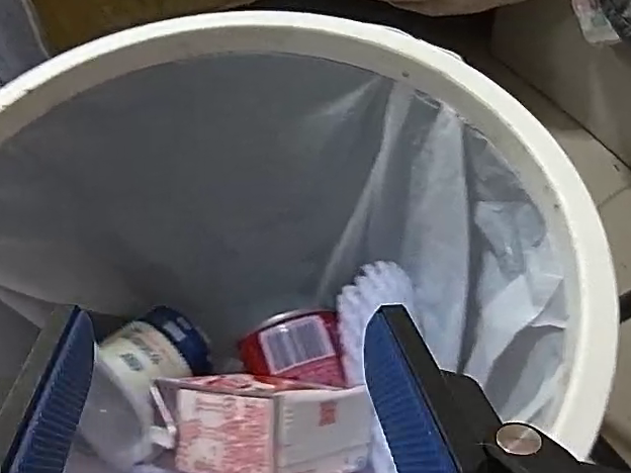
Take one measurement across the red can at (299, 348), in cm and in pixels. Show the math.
True size ~ 4.5 cm
Edge pixels: (239, 348), (340, 348)
Apparent size = 340 - 239 = 101 px
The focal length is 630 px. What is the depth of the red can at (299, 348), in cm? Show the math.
Depth = focal length * true size / apparent size = 630 * 4.5 / 101 = 28.1 cm
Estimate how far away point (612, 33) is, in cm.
65.1
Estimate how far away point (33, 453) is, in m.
0.079
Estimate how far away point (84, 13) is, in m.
0.685
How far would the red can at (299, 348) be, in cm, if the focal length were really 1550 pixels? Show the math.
Depth = focal length * true size / apparent size = 1550 * 4.5 / 101 = 69.1 cm
